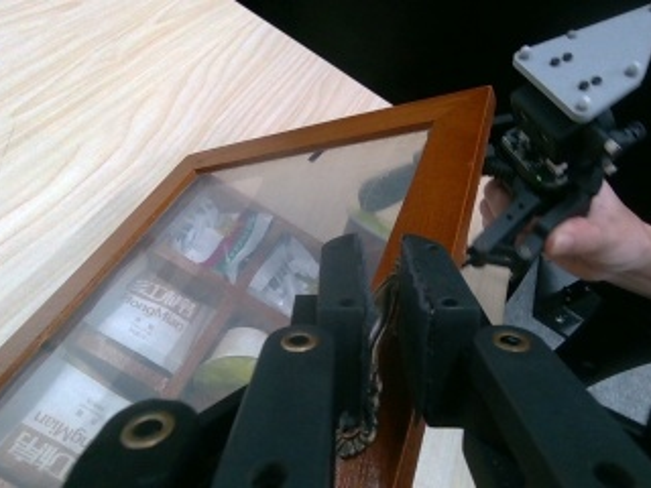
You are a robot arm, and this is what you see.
Prompt: Which object, pixel [165, 159] or pixel [527, 62], has more distance to the camera?
Response: pixel [165, 159]

Prompt: From where the camera stands, is the pale matt wood-grain worktop near [60, 112] or pixel [53, 314] closer?
Response: pixel [53, 314]

Prompt: I'd like to know the distance between pixel [544, 373] and pixel [554, 245]. Give it in cm. Roughly is fine.
Response: 23cm

Prompt: Pixel [53, 220] and pixel [409, 373]: which of them is farther from the lens?
Response: pixel [53, 220]

